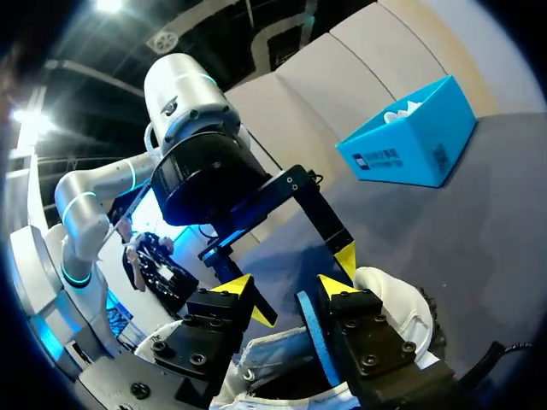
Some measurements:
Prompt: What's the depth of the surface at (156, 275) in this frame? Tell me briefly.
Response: Roughly 107.9cm from the viewpoint.

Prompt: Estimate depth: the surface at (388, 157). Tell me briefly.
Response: Somewhere near 33.6cm.

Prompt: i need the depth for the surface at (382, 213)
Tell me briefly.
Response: That's 33.3cm.

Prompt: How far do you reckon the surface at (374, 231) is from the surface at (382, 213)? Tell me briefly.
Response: They're about 5.4cm apart.

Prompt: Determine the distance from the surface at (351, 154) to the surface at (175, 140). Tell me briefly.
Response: Looks like 47.6cm.

